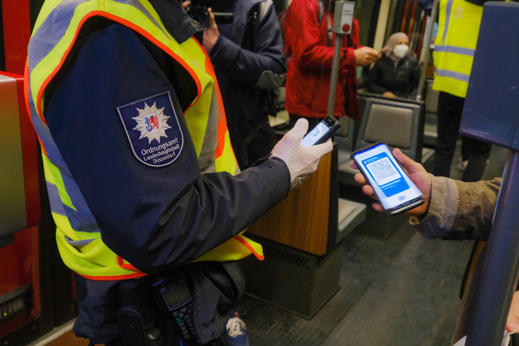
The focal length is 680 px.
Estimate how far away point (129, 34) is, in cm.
101.6
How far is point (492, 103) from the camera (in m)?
0.852
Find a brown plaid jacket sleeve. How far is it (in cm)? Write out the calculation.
Location: (459, 209)
Edges: (412, 224), (498, 193)
Apparent size = sqrt((498 - 412)^2 + (224 - 193)^2) = 91 px
Actual size ≈ 17.1 cm
Distance from the camera = focal length * actual size / apparent size = 680 * 17.1 / 91 = 127.8 cm
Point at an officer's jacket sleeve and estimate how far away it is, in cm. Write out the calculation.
Location: (135, 186)
Edges: (68, 59), (214, 246)
Apparent size = sqrt((214 - 68)^2 + (246 - 59)^2) = 237 px
Actual size ≈ 35.6 cm
Distance from the camera = focal length * actual size / apparent size = 680 * 35.6 / 237 = 102.1 cm
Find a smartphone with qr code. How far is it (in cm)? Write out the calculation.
Location: (387, 179)
Edges: (363, 148), (411, 208)
Apparent size = sqrt((411 - 363)^2 + (208 - 148)^2) = 77 px
Actual size ≈ 14.9 cm
Distance from the camera = focal length * actual size / apparent size = 680 * 14.9 / 77 = 131.6 cm
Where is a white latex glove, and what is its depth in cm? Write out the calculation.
Location: (300, 153)
Edges: (298, 120), (300, 185)
Apparent size = sqrt((300 - 298)^2 + (185 - 120)^2) = 65 px
Actual size ≈ 12.6 cm
Distance from the camera = focal length * actual size / apparent size = 680 * 12.6 / 65 = 131.8 cm
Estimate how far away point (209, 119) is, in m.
1.159
